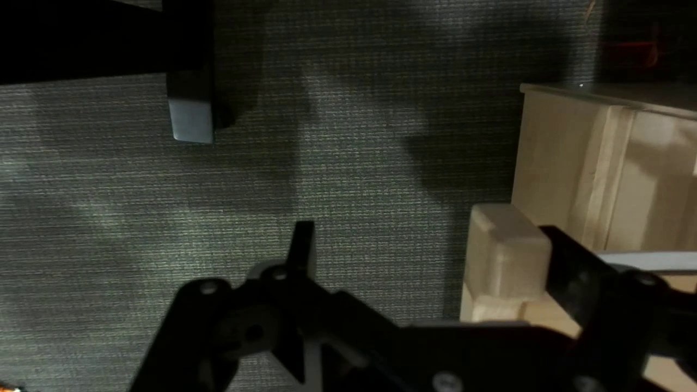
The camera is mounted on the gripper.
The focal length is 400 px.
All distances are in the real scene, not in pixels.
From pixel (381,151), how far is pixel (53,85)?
685 millimeters

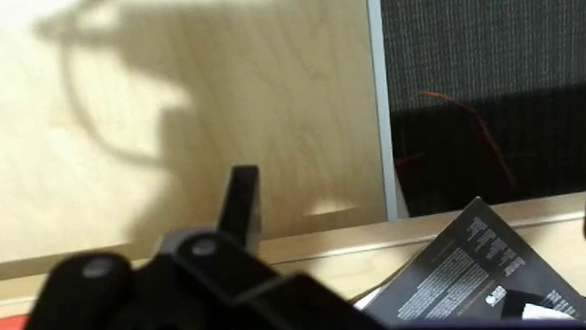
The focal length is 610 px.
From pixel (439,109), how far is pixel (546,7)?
272 millimeters

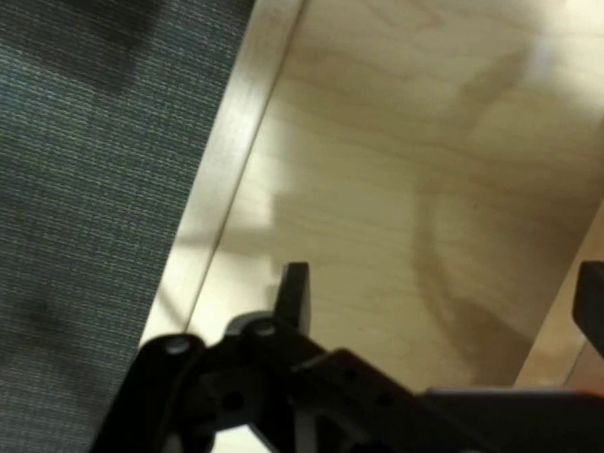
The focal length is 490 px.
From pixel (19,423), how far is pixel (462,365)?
1063 millimeters

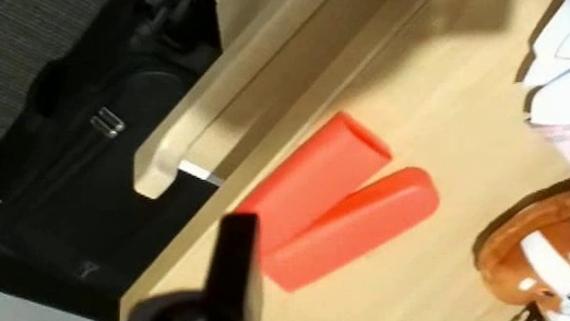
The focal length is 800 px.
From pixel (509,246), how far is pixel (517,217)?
19 millimeters

